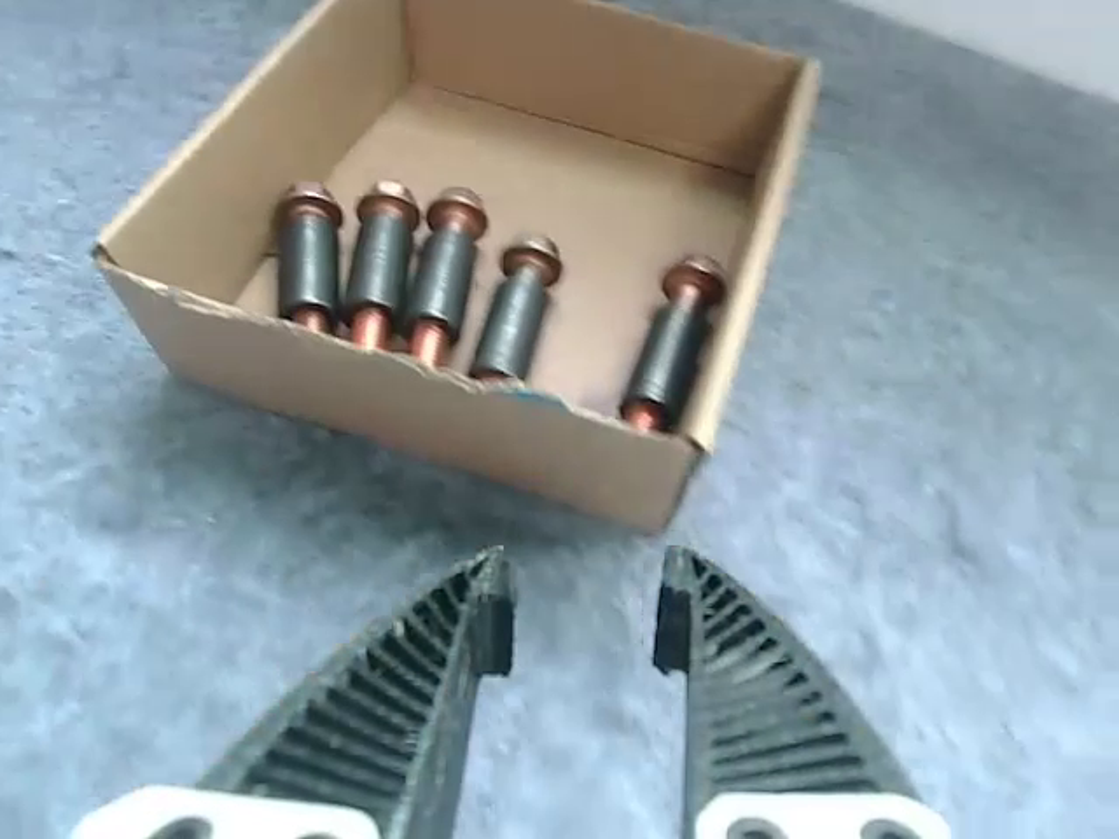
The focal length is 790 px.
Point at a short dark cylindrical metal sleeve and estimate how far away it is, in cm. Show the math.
Pixel: (507, 348)
Edges: (488, 316), (538, 331)
Size in the image = sqrt((538 - 488)^2 + (331 - 316)^2) = 52 px
True size ≈ 1.5 cm
Distance from the camera = focal length * true size / size in the image = 790 * 1.5 / 52 = 22.8 cm
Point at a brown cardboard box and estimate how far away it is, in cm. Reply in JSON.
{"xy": [635, 138], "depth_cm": 28.6}
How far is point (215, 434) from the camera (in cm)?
22.1
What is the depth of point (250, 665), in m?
0.19
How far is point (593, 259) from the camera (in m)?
0.26
